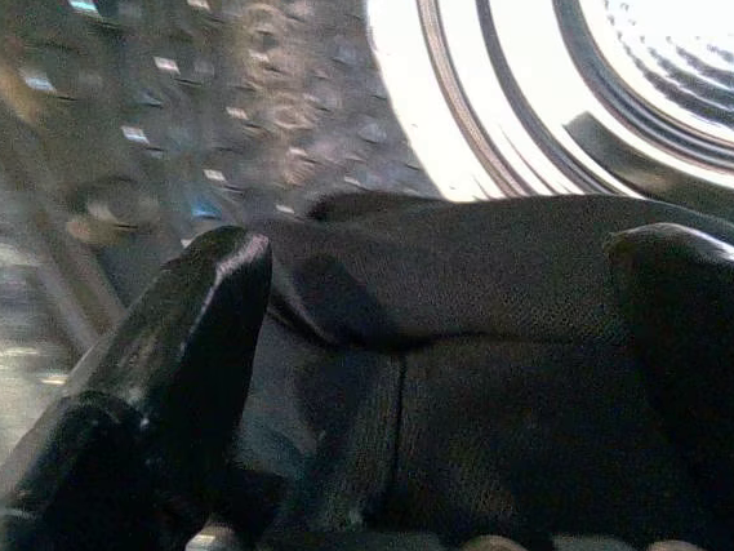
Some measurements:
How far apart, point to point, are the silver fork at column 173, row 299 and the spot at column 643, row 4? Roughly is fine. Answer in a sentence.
No silver fork in view, so I can't say.

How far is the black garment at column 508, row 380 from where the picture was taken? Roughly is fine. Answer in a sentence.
I'd estimate 102 millimeters.

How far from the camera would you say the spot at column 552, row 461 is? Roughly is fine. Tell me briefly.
90 millimeters from the camera.

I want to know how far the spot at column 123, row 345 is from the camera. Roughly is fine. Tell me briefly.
Looks like 62 millimeters.

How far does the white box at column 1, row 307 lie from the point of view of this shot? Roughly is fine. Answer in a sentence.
I can't see the white box here.

